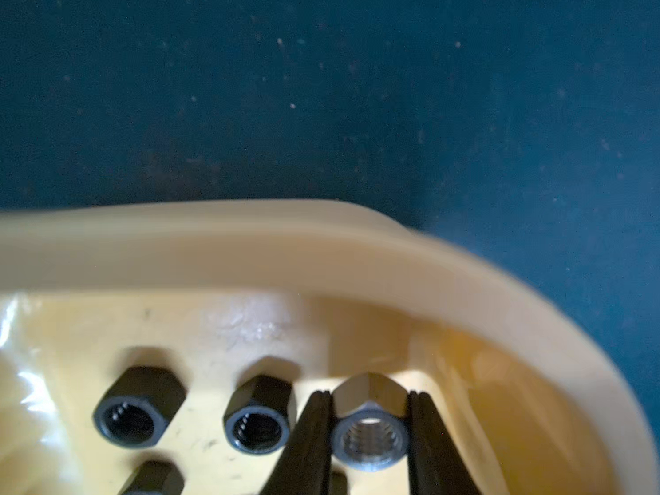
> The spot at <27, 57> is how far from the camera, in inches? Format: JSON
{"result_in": 3.4}
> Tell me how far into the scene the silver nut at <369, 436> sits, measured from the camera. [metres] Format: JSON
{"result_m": 0.083}
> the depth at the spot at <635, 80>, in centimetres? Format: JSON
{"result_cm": 7.8}
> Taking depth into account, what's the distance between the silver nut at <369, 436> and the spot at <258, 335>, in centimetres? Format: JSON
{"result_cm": 4.5}
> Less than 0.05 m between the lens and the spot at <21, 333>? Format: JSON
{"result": false}
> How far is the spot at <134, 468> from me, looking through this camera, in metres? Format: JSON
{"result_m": 0.122}
